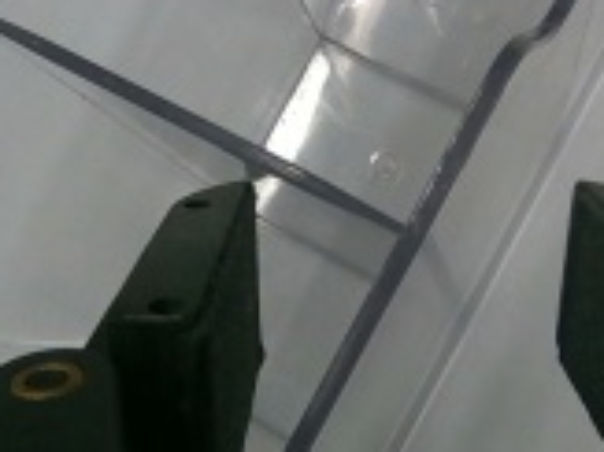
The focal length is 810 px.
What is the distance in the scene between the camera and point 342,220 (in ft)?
0.597

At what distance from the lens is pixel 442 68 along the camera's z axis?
184 millimetres

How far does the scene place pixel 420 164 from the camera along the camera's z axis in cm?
18.1

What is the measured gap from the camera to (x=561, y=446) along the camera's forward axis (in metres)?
0.161

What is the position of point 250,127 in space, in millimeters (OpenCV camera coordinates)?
(-12, -23, 192)

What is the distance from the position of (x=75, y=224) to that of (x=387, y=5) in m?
0.089

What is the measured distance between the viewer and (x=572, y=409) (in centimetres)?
16.2

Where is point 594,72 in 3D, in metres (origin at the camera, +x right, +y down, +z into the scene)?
(0.064, -0.034, 0.175)

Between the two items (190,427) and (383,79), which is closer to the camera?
(190,427)

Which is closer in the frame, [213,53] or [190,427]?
[190,427]

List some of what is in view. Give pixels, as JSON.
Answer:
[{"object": "box", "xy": [183, 116]}]

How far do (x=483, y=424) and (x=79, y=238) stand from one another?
10.1 centimetres

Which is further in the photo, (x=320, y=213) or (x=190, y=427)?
(x=320, y=213)

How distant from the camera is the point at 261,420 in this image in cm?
17.9

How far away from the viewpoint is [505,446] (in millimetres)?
164

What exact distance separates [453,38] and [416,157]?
29 millimetres

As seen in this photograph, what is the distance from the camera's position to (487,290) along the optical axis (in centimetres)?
17.1

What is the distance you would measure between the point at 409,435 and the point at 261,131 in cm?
7.7
